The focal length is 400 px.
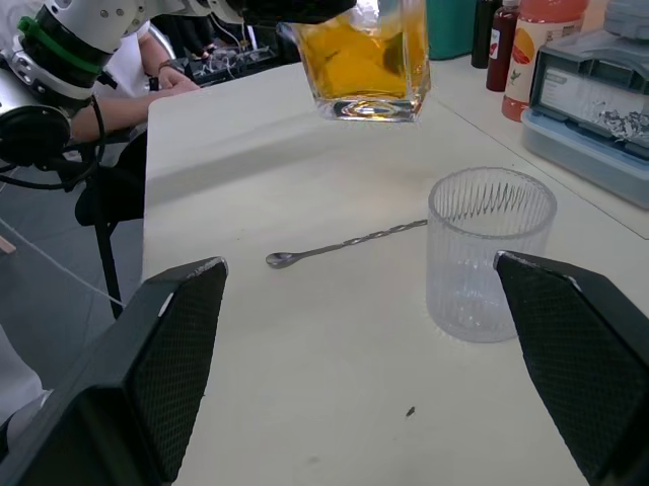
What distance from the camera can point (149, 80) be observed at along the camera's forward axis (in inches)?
45.87

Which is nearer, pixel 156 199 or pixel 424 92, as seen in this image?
pixel 424 92

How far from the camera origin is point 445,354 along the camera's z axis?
0.838ft

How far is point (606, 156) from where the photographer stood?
1.084 ft

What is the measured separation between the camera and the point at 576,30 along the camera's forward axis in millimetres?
394

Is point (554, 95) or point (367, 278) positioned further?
point (554, 95)

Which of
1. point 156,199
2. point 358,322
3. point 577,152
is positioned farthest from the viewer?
point 156,199

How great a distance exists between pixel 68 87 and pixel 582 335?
0.402 metres

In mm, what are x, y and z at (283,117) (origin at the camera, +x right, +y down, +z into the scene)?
(-56, -170, 550)

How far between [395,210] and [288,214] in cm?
10.4

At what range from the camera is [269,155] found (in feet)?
1.578

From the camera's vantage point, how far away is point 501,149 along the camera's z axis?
0.427 m

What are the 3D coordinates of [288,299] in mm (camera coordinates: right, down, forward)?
(-28, 45, 308)

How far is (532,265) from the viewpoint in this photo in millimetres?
86

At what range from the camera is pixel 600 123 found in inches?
13.66

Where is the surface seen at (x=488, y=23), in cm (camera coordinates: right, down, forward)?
(22.8, -30.2, 54.4)

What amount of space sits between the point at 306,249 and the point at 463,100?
0.325 m

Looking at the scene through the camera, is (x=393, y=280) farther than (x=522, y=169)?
No

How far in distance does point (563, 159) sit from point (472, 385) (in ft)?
0.821

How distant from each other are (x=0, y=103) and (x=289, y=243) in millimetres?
259

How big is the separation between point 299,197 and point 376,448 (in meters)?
0.254

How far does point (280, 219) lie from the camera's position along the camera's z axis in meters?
0.386

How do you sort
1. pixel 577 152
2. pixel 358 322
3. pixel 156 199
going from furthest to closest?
1. pixel 156 199
2. pixel 577 152
3. pixel 358 322
